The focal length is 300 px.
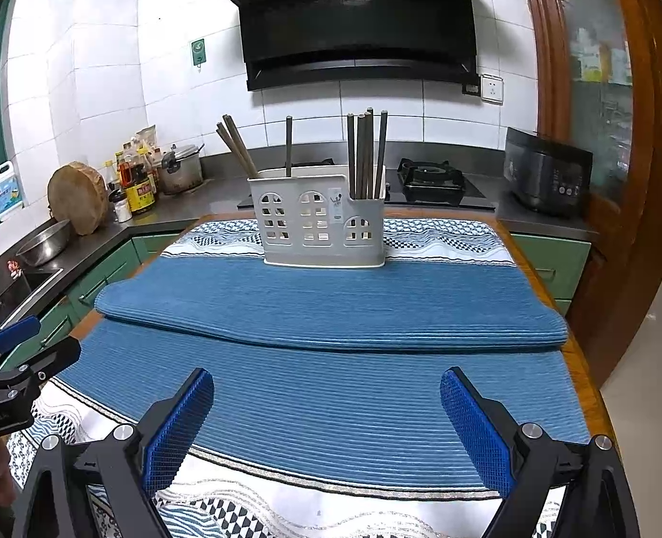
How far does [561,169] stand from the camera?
0.611 m

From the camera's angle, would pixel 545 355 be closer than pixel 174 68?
Yes

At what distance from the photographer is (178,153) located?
1053 millimetres

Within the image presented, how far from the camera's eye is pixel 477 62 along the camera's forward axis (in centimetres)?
85.7

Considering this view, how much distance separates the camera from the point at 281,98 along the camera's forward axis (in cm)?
107.4

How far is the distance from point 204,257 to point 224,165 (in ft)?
2.929

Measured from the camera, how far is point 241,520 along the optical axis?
155mm

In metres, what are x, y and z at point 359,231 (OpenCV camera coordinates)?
(0.040, -0.053, 0.412)

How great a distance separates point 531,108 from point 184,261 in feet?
4.477

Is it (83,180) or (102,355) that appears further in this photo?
(83,180)

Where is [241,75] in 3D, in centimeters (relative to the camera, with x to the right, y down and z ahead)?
(-37.6, -83.8, 103.0)

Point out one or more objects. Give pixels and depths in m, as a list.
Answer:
- chopsticks (367, 155): 0.325 m

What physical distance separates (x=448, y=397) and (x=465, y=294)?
296 mm

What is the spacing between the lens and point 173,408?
2.99 inches

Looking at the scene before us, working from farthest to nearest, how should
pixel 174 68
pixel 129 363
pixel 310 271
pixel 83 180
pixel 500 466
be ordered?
pixel 174 68, pixel 83 180, pixel 310 271, pixel 129 363, pixel 500 466

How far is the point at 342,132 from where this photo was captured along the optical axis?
1121 millimetres

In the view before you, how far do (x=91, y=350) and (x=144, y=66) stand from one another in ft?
4.810

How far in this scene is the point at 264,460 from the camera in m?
0.204
